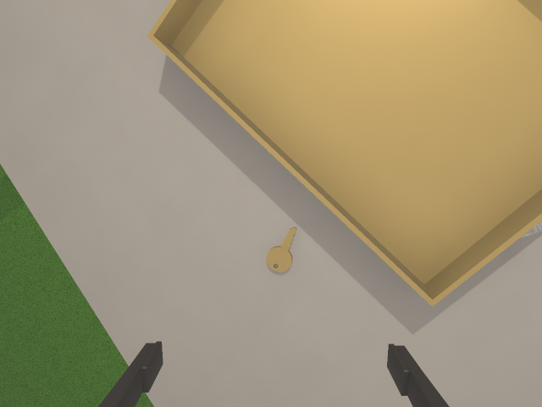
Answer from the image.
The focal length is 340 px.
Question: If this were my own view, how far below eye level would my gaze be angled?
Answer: 74 degrees

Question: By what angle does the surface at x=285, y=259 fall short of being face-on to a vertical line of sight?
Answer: 0 degrees

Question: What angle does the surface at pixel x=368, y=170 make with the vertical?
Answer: 90 degrees

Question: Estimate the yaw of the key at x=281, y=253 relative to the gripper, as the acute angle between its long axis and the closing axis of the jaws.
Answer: 83 degrees

